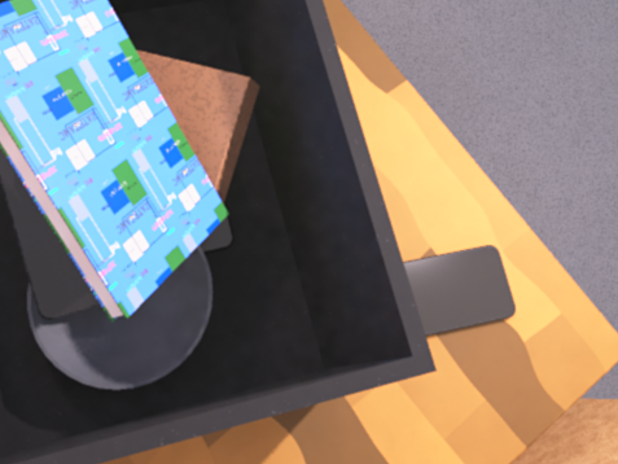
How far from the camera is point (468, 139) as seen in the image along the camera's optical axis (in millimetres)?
1491

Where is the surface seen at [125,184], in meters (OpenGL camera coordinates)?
(-0.115, 0.030, -0.448)

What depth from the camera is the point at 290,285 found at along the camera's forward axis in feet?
2.21

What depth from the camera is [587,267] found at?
148.7 centimetres

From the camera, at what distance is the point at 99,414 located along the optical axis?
612 millimetres

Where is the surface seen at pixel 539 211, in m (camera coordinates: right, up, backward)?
(0.448, 0.041, -1.490)

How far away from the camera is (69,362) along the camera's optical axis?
57.9 cm

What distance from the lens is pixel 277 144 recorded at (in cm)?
64.6

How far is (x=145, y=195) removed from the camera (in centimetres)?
46.1

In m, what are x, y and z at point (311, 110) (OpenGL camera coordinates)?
(0.001, 0.089, -0.537)

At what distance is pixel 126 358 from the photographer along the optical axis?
604 millimetres

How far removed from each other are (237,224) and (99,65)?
253mm

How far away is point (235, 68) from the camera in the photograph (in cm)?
70.9
